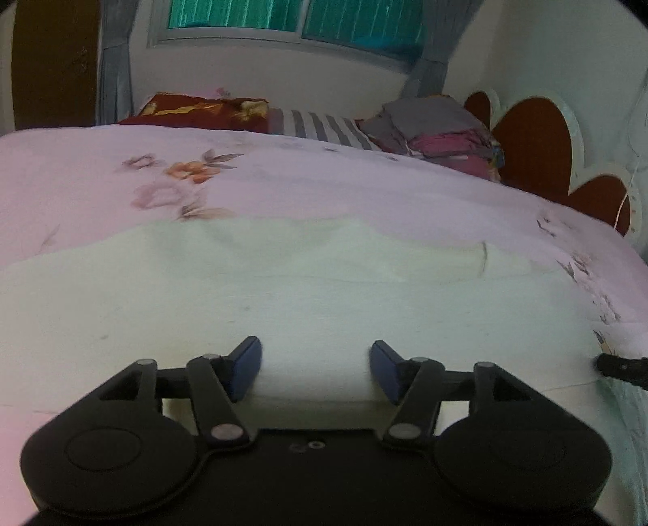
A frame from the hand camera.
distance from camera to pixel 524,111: 1096mm.
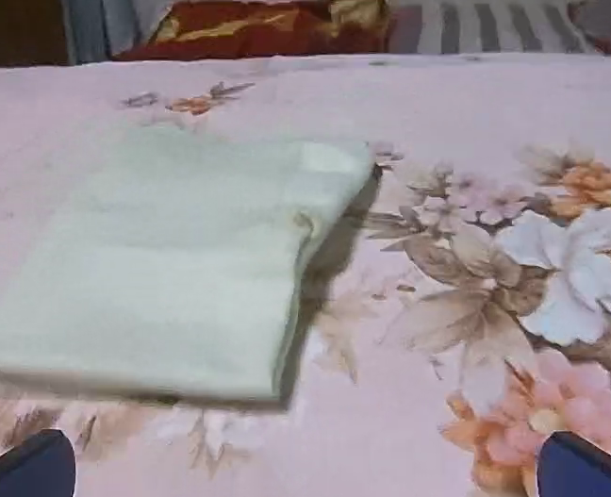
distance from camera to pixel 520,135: 559mm.
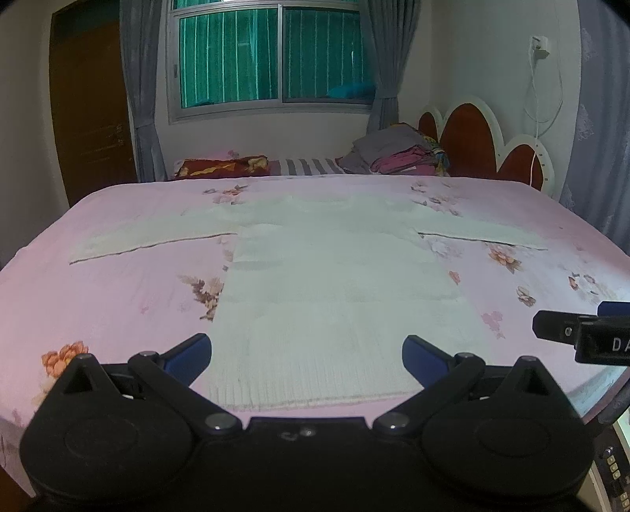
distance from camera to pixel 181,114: 1866mm.
